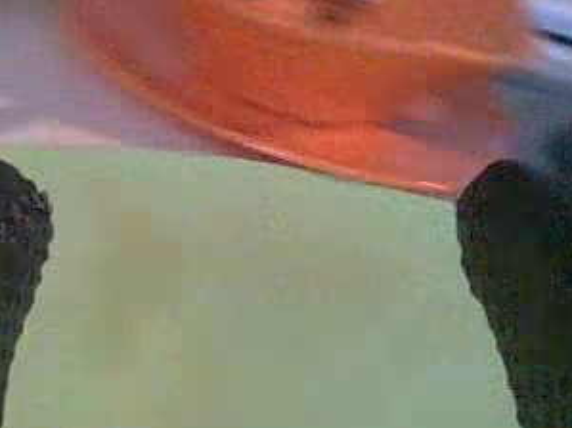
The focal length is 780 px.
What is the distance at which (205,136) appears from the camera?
0.30 metres

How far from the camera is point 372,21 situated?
392mm

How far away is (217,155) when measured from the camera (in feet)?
0.98

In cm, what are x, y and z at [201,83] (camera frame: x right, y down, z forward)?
(-3.4, -5.3, 30.9)

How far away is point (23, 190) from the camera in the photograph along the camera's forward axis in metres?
0.09

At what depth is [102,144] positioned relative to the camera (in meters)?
0.28

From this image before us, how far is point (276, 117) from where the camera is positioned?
0.31 meters

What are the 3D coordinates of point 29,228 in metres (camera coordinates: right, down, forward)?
(-0.031, 0.002, 0.092)

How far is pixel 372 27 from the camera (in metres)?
0.39

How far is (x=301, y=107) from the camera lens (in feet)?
1.02

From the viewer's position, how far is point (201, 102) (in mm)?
303
